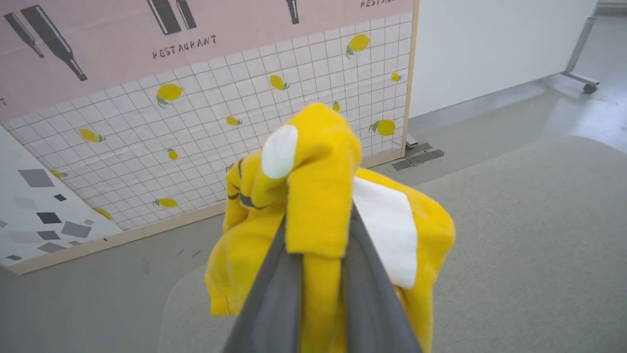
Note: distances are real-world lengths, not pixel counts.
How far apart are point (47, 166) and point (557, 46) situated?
7.448ft

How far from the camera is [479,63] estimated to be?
112.7 cm

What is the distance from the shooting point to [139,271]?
93.9 cm

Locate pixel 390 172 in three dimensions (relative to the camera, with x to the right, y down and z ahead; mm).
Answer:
(364, 23, 1090)

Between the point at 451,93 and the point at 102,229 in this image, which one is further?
the point at 451,93

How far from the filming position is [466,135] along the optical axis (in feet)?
3.910

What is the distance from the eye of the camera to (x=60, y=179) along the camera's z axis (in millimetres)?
766

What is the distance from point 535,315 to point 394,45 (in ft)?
2.529

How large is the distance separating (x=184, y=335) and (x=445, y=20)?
129.6 cm

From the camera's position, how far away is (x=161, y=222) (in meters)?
1.015

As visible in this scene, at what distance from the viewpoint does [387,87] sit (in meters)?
0.877

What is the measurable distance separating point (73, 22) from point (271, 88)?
19.81 inches

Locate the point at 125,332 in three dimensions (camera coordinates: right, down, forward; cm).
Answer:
(-63.0, 56.7, 78.4)

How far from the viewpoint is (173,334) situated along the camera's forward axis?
1.372ft

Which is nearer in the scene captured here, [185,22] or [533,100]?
[185,22]

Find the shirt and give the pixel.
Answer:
(318, 195)

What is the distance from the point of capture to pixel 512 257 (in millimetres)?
389

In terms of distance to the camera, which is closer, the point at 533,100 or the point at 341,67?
the point at 341,67
